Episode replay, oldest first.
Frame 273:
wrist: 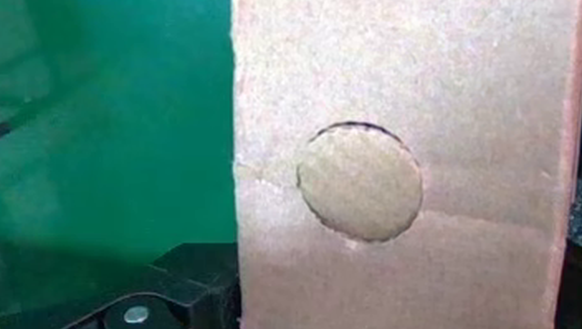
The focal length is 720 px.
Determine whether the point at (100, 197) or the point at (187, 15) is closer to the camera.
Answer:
The point at (187, 15)
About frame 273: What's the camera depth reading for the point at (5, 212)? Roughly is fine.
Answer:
Around 1.7 m
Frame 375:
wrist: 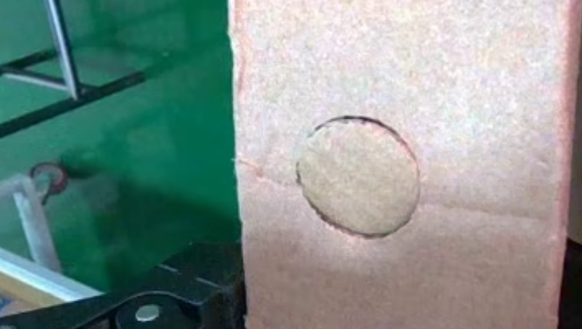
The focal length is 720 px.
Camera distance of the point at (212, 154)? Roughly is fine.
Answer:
Around 1.6 m
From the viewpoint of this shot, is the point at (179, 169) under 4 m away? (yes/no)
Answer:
Yes
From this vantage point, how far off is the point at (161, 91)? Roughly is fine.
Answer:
Around 1.6 m
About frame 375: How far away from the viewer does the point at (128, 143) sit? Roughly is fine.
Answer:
Around 1.7 m
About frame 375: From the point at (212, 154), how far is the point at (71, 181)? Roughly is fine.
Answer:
Around 0.6 m
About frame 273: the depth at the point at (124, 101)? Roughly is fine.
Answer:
Around 1.4 m
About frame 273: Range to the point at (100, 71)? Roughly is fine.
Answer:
Around 1.3 m
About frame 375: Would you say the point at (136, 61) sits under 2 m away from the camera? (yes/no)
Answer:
Yes
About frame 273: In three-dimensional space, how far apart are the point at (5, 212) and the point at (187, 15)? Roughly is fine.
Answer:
Around 0.8 m
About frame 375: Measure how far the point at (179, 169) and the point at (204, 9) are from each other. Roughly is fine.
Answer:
Around 0.4 m
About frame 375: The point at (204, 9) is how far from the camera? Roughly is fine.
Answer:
Around 1.4 m
